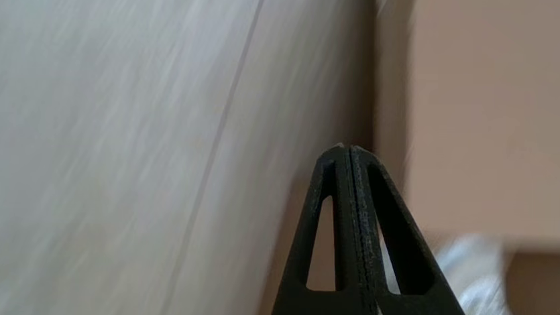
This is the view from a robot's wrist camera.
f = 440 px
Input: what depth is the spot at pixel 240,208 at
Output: 14.0 in
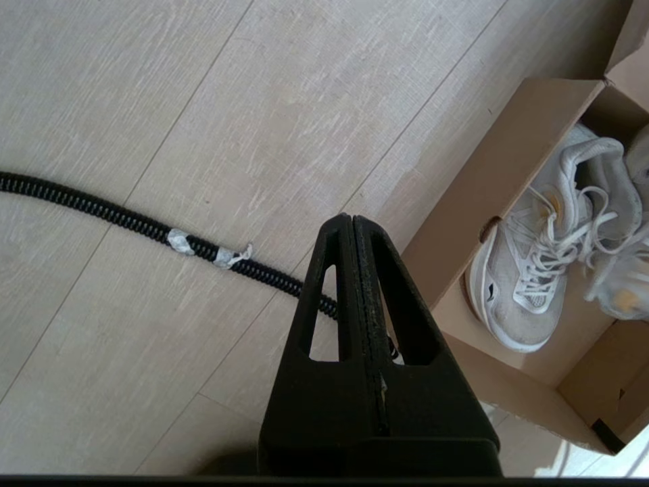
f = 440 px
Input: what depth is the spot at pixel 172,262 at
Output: 20.3 in
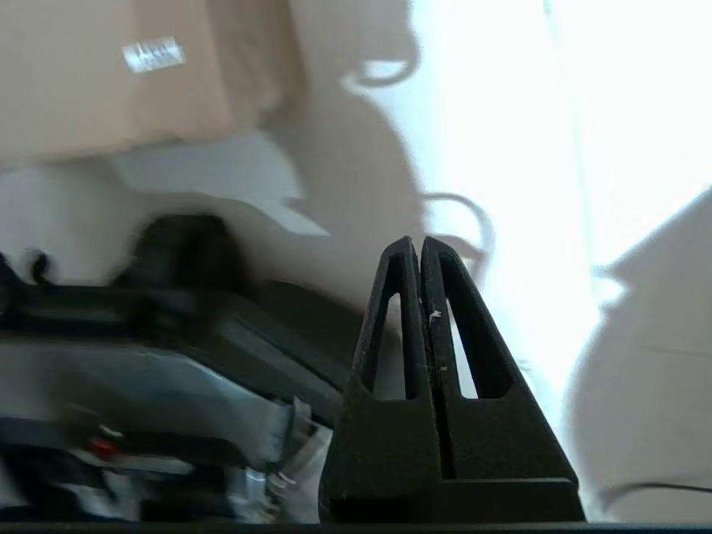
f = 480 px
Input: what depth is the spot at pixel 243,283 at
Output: 24.8 in
